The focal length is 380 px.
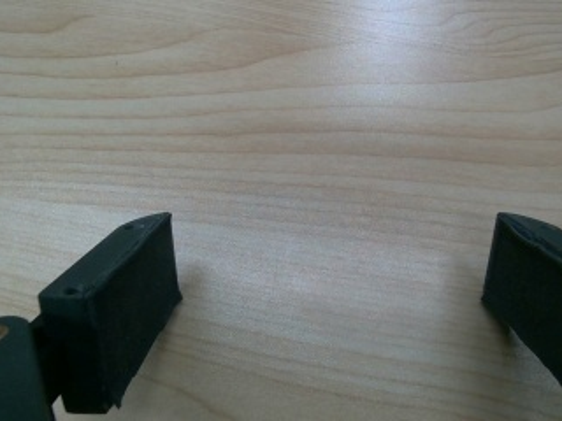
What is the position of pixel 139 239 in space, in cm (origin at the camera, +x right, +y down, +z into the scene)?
(-2.8, 0.6, 7.8)

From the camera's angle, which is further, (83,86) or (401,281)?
(83,86)

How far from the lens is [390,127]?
12.9cm

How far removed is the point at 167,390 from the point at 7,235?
0.219ft

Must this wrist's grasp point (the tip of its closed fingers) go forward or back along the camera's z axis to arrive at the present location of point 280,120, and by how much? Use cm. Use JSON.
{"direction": "forward", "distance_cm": 2.0}

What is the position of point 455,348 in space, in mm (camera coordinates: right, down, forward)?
(44, 35, 95)

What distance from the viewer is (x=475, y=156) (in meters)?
0.121

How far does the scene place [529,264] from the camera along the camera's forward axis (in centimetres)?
7.3

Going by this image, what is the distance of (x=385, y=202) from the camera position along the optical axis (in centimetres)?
11.5

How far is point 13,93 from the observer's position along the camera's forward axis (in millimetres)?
142

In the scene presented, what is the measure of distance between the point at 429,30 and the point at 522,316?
0.122 m

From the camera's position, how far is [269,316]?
101mm

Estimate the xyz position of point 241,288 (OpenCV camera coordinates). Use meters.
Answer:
(-0.011, 0.021, 0.104)

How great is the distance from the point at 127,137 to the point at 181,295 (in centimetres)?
5.9

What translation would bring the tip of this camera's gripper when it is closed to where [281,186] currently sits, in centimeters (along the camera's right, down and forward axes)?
(-1.4, -1.4, 0.7)

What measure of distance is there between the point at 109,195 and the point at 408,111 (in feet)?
0.336

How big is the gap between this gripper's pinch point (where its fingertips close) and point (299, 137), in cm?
3.6

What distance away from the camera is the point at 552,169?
118 millimetres

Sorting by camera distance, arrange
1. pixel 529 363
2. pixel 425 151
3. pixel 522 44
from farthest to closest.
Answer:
pixel 522 44 → pixel 425 151 → pixel 529 363

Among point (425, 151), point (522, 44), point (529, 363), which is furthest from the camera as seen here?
point (522, 44)

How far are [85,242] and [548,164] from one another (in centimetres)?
14.6

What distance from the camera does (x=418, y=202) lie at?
115mm

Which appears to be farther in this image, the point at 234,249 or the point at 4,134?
the point at 4,134

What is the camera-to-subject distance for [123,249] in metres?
0.074

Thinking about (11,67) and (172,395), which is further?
(11,67)

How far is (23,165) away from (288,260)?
0.092 meters

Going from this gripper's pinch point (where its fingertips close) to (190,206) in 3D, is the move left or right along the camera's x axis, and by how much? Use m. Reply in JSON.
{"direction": "left", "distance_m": 0.042}
